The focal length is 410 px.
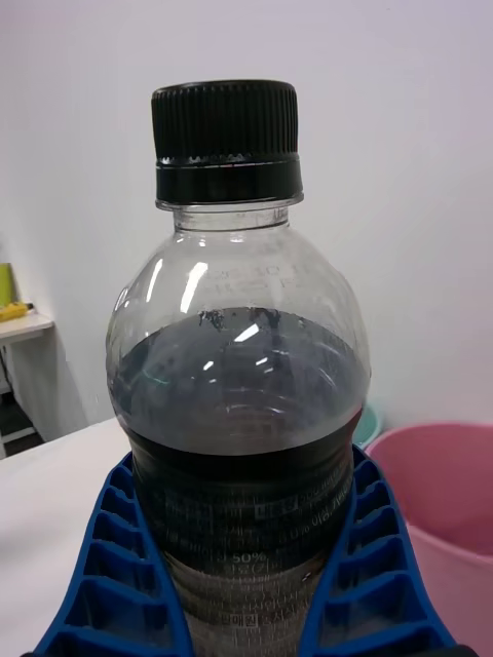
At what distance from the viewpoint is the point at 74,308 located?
128.5cm

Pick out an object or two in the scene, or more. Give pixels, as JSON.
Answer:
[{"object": "glossy clear-plastic PET bottle", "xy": [242, 412]}]

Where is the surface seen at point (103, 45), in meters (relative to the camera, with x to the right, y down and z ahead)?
(-0.258, -0.531, 0.739)

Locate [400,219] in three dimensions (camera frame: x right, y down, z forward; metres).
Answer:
(0.149, -0.106, 0.380)

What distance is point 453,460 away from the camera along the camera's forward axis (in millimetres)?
365

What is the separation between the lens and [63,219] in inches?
45.68

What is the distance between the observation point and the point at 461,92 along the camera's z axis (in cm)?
31.6

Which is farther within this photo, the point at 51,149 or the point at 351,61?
the point at 51,149

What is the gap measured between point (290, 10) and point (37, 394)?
2.260 meters

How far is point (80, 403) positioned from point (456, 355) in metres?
1.428

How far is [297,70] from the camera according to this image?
428 millimetres

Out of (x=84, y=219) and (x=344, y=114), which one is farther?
(x=84, y=219)

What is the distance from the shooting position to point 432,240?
362 millimetres

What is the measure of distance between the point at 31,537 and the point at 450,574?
0.577m

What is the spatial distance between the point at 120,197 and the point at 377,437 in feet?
2.311

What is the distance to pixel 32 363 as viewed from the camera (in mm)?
2105

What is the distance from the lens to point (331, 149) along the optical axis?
0.420 metres

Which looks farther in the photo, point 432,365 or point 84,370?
point 84,370
